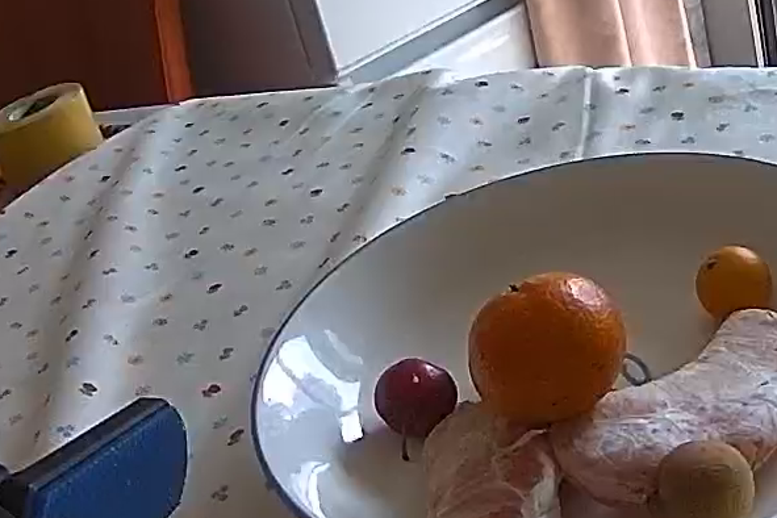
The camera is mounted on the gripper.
range the large orange at x=550, y=339 to the red fruit at x=412, y=393 (cm): 6.7
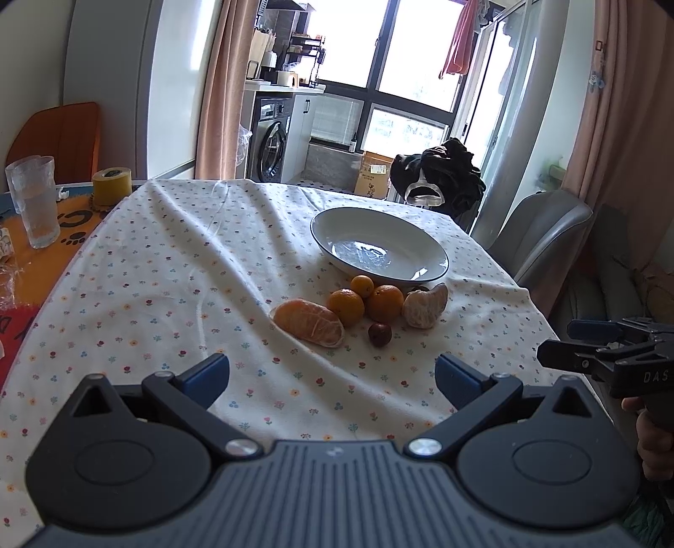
range the white plate at x=378, y=244 to the peeled citrus segment at x=307, y=320 (cm): 22.9
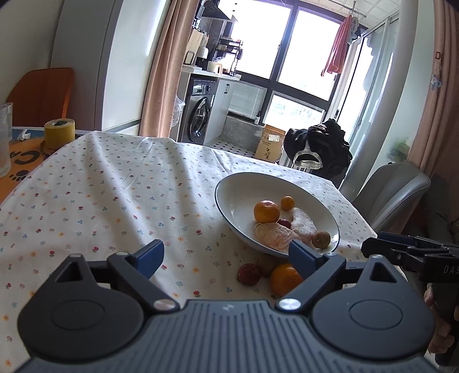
range the dark red fruit at x=249, y=273 to the white bowl at x=238, y=192 (cm): 15.8
